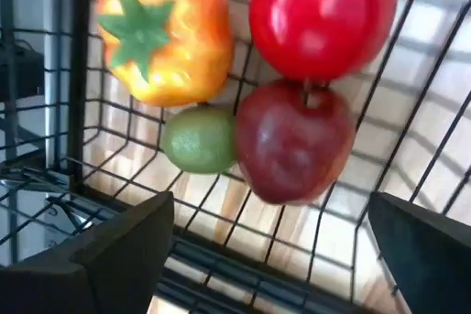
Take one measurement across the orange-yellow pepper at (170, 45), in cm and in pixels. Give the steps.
Actual size ~ 7.0 cm
Endpoints: (105, 45), (233, 45)
Apparent size = 233 - 105 = 128 px
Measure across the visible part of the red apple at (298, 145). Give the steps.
Actual size ~ 6.3 cm
Endpoints: (235, 133), (348, 156)
Apparent size = sqrt((348 - 235)**2 + (156 - 133)**2) = 115 px
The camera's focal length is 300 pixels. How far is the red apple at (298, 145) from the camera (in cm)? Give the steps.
Depth = focal length * actual size / apparent size = 300 * 6.3 / 115 = 16.4 cm
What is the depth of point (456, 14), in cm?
16.5
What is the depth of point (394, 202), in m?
0.093
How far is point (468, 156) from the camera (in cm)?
18.7
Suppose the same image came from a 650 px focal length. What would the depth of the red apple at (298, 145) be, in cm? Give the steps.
Depth = focal length * actual size / apparent size = 650 * 6.3 / 115 = 35.6 cm
